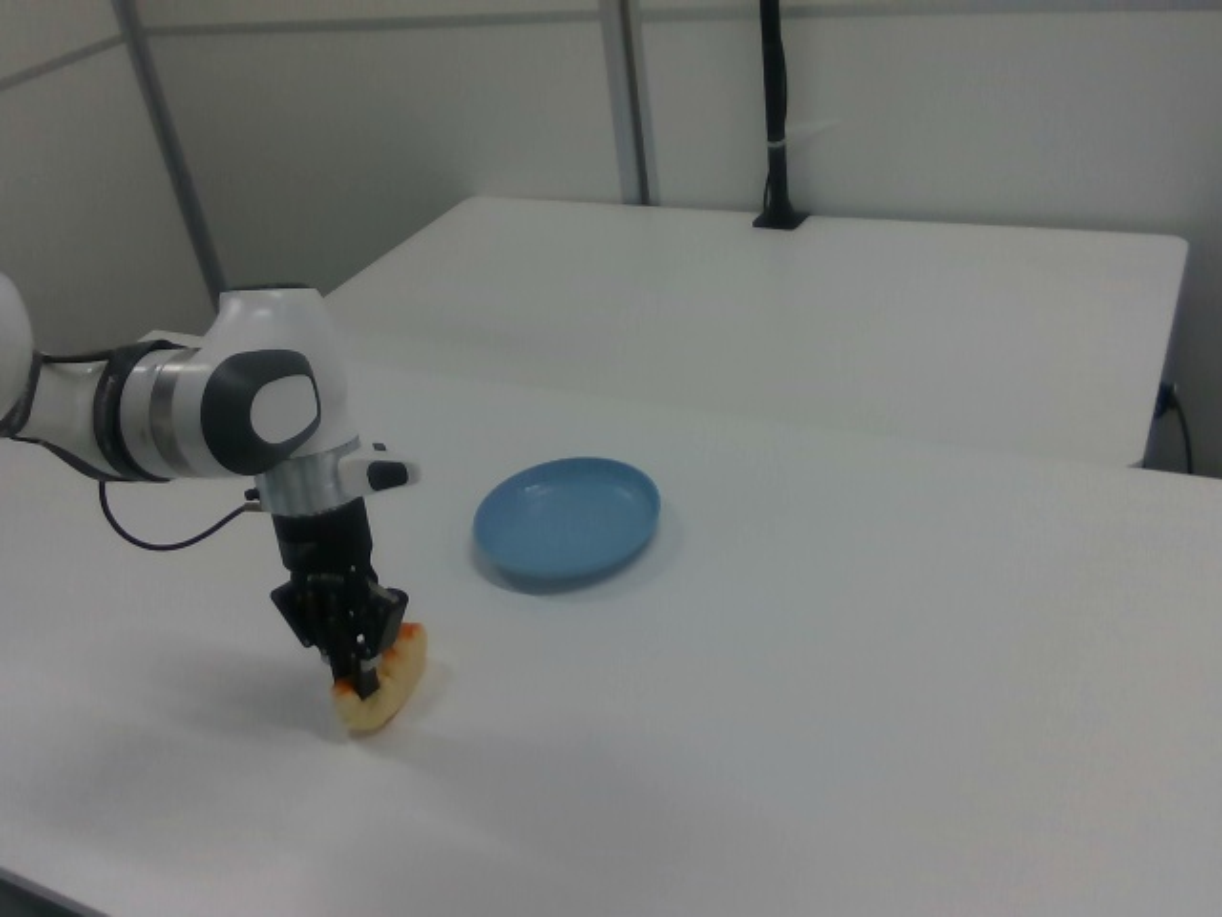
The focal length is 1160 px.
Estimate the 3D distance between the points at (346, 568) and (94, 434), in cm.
22.4
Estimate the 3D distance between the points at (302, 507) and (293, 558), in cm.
5.2
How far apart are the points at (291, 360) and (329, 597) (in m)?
0.215
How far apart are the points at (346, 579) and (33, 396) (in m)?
0.283
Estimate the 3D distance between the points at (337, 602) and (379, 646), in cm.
5.1
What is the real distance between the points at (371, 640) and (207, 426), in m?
0.255
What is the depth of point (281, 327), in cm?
87.2
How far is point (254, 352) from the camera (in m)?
0.842
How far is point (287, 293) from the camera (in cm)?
88.0
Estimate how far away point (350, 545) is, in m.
0.949
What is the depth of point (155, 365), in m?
0.832
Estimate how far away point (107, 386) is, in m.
0.836
